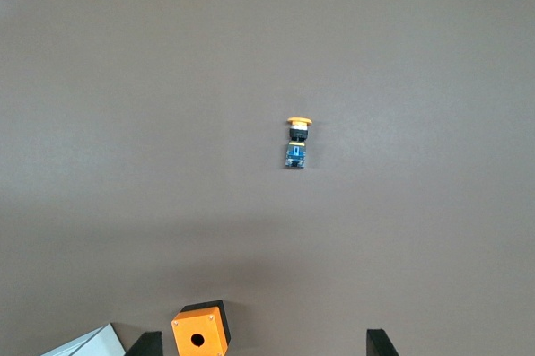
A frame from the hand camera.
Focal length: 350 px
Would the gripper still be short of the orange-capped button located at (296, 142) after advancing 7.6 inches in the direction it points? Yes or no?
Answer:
Yes.
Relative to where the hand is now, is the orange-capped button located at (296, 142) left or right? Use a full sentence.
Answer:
The side of the gripper that the orange-capped button located at (296, 142) is on is the right.
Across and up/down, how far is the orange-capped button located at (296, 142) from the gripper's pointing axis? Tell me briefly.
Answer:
Go 1.1 inches right and 4.8 inches up.
